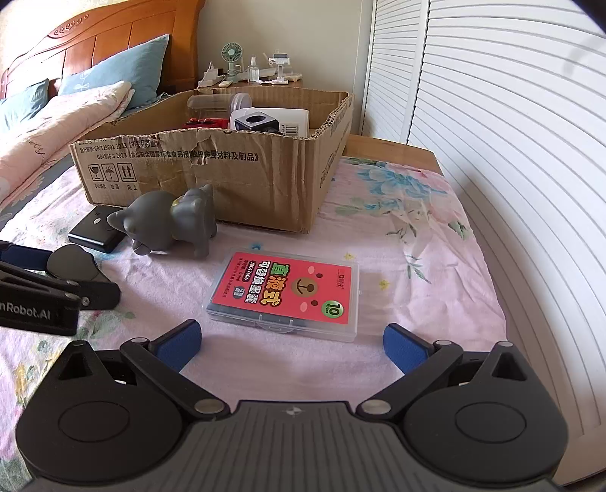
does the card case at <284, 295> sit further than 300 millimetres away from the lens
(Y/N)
N
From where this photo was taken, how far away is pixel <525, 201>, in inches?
10.4 inches.
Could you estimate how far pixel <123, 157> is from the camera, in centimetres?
About 19.6 centimetres from the camera.
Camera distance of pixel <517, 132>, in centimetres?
That's 26.0 centimetres.
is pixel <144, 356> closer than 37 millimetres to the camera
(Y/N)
N
